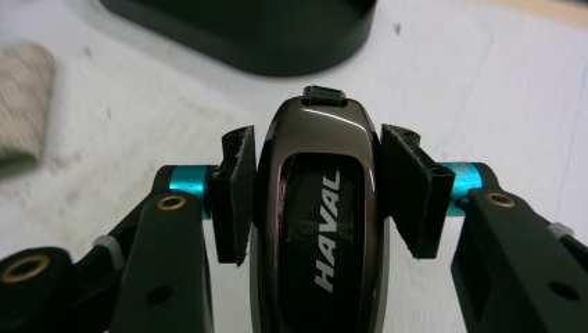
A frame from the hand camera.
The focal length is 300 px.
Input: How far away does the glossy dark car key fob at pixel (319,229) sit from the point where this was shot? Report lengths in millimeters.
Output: Around 88 millimeters.
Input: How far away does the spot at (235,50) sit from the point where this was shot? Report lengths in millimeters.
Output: Around 228 millimeters.
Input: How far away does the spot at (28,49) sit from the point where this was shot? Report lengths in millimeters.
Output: Around 223 millimeters.
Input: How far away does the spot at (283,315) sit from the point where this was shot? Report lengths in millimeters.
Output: Around 85 millimeters.
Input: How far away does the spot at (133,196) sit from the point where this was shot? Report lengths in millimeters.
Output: Around 183 millimeters.
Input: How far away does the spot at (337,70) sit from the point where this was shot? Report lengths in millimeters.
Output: Around 233 millimeters.
